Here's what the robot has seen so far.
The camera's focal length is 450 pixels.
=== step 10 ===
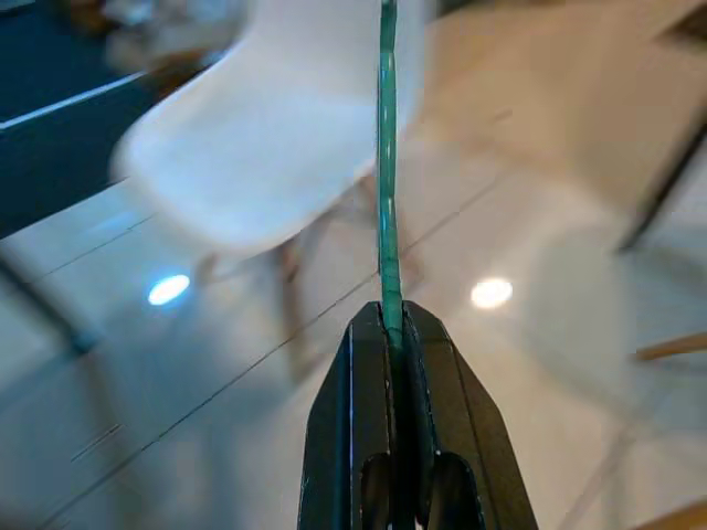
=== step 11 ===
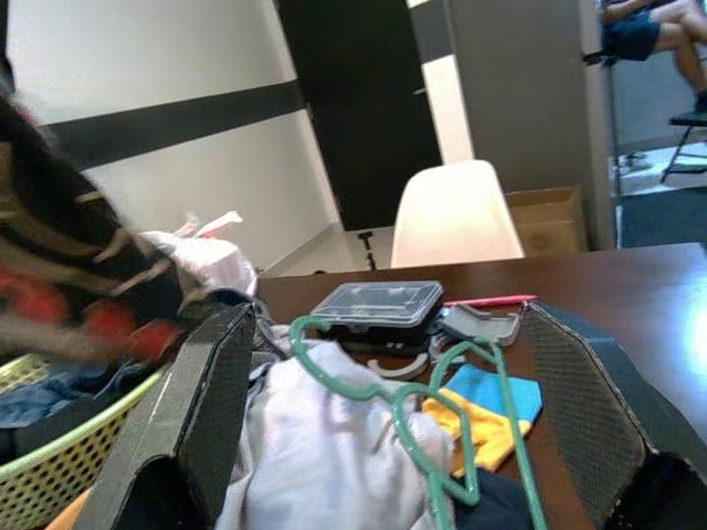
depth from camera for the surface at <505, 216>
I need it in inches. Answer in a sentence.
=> The surface at <505, 216> has a depth from the camera of 40.0 inches.
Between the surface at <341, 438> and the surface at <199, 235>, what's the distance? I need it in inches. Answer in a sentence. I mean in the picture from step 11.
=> Between the surface at <341, 438> and the surface at <199, 235>, the distance is 25.0 inches.
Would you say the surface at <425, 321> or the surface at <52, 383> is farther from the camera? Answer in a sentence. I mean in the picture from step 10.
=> For the surface at <425, 321> versus the surface at <52, 383>, the deeper object is the surface at <52, 383>.
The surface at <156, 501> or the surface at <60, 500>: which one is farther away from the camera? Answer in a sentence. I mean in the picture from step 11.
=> Depth comparison of the surface at <156, 501> and the surface at <60, 500>: the farther is the surface at <60, 500>.
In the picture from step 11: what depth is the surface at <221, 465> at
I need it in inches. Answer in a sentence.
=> Along the camera's viewing axis, the surface at <221, 465> is 3.1 inches out.
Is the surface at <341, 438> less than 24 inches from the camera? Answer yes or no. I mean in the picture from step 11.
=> yes
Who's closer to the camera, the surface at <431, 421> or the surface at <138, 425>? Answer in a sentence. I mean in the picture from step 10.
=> Of the surface at <431, 421> and the surface at <138, 425>, the shallower in depth is the surface at <431, 421>.
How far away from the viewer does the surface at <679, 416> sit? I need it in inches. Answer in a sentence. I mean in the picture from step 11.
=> The distance from the camera to the surface at <679, 416> is 2.8 inches.
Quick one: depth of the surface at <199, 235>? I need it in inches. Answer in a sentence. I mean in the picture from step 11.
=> The picture puts the surface at <199, 235> at a depth of 31.7 inches.
